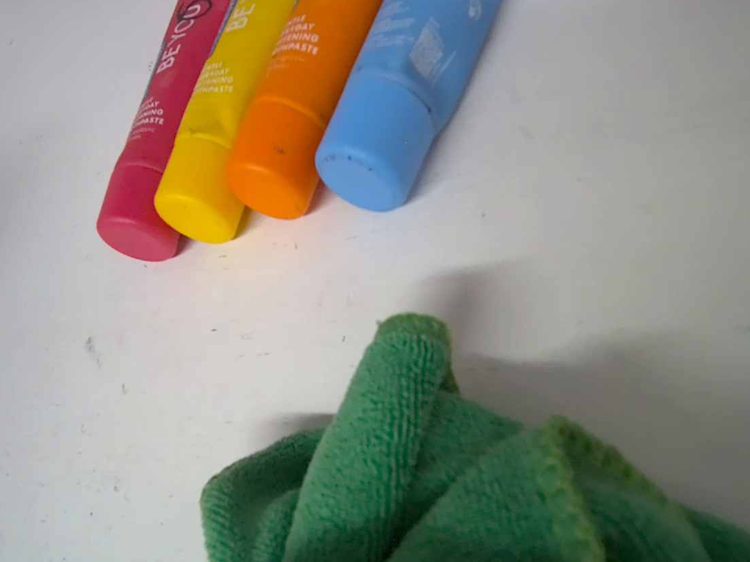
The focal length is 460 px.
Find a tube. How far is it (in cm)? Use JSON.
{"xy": [426, 38], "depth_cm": 11.5}
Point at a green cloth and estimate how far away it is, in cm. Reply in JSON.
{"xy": [359, 544], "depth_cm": 7.0}
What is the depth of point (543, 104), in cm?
11.0
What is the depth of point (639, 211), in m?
0.095
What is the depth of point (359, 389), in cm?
8.0
